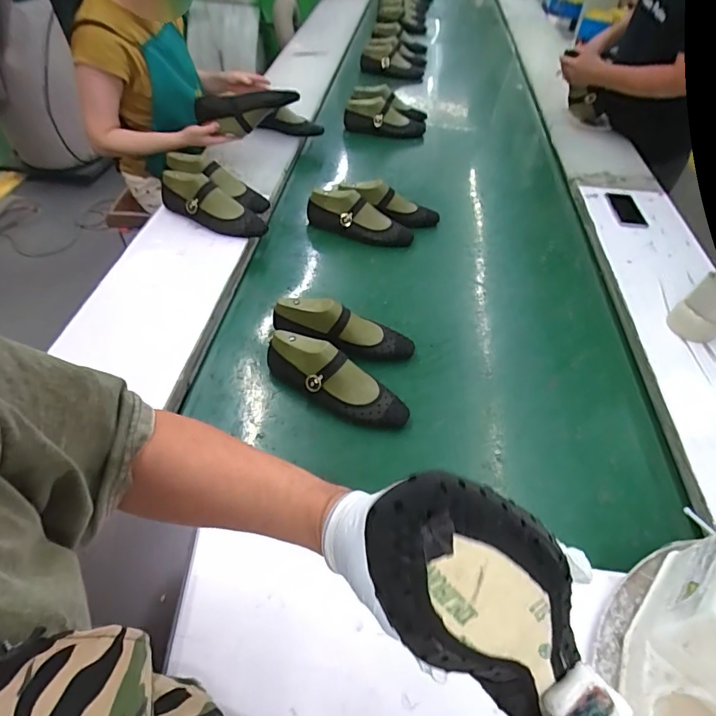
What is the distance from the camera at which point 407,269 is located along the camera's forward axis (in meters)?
1.143

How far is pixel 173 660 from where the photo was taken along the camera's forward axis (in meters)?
0.519

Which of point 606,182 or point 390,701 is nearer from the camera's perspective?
point 390,701

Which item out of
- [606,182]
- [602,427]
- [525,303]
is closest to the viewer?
[602,427]

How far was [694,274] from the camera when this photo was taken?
1075 mm

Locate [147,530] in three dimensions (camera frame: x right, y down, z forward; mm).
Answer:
(-260, 214, 570)

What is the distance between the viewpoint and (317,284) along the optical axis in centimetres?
108.8

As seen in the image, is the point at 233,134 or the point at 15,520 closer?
the point at 15,520

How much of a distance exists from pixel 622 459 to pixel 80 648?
0.797 meters

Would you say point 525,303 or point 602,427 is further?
point 525,303

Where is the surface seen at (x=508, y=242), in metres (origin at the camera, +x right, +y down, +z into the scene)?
(0.414, -0.318, 1.268)

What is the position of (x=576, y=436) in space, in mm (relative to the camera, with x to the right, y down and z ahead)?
(388, 140, 819)

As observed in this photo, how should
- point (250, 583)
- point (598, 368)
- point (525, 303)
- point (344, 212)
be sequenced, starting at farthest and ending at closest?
point (344, 212) > point (525, 303) > point (598, 368) > point (250, 583)

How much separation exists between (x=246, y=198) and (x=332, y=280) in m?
0.315

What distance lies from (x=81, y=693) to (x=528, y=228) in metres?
1.359

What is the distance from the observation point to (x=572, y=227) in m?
1.262

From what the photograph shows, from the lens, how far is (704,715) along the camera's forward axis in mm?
455

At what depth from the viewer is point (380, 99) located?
65.78 inches

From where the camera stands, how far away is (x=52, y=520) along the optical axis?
0.323 metres

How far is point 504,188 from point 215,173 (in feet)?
3.184

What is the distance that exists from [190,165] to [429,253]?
67.5 cm

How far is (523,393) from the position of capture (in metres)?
0.888

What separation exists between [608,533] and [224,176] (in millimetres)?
1143
